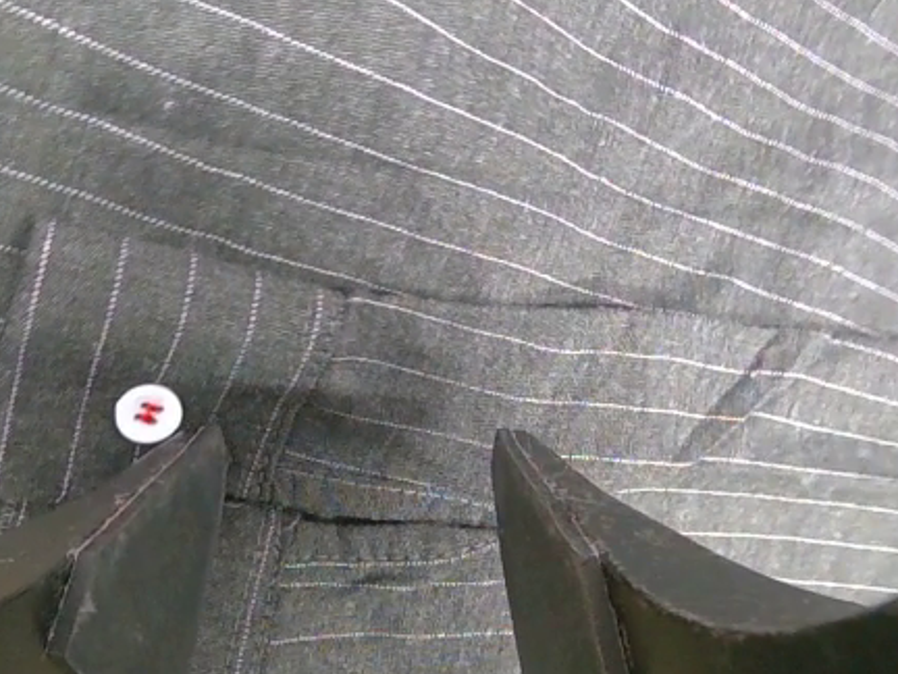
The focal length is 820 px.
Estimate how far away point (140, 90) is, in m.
0.14
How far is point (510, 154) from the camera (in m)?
0.17
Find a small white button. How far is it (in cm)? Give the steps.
Location: (146, 408)
Edges: (115, 415), (181, 415)
Size in the image = 181 − 115 = 66 px
True size ≈ 1.1 cm
Depth = focal length × true size ÷ size in the image = 820 × 1.1 ÷ 66 = 13.7 cm
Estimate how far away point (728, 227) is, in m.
0.19
